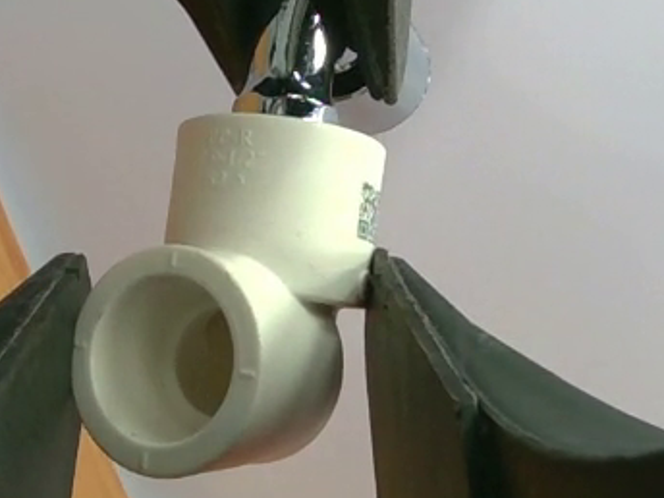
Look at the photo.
Sliding the white elbow fitting straight sideways out of the frame, which way is the shorter trip, right or left?
1) left
2) right
1
If the camera pans right, will the white elbow fitting drift toward the middle of the frame?
1) yes
2) no
2
